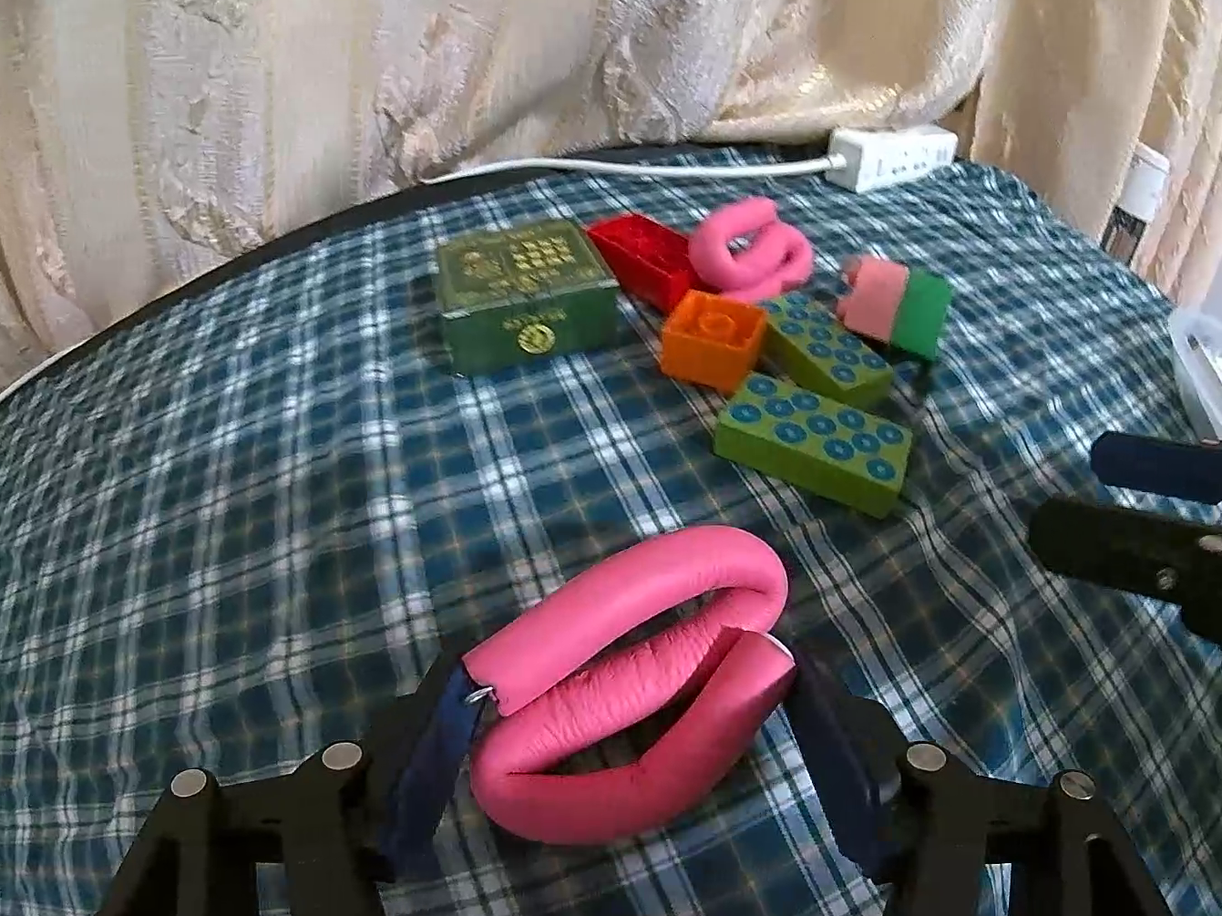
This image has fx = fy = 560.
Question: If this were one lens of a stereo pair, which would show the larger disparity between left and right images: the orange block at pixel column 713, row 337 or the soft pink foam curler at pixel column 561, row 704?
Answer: The soft pink foam curler

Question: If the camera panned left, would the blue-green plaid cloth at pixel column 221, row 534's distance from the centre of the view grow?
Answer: No

